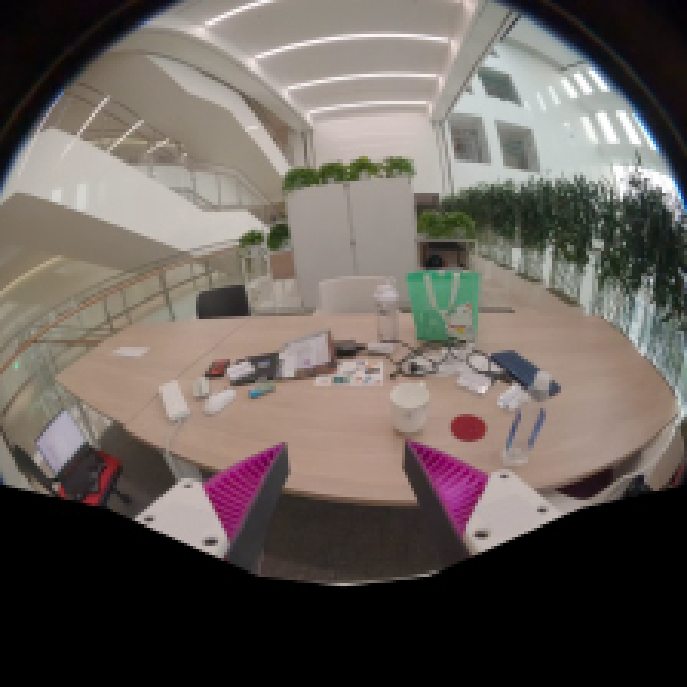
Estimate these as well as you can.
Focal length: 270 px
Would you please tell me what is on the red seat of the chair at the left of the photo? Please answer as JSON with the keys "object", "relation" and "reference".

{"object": "open laptop", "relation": "on", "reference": "red chair seat"}

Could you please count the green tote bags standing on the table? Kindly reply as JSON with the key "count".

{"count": 1}

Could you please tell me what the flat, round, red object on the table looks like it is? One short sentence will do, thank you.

It looks like a red coaster.

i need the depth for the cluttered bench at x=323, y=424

2.1 feet

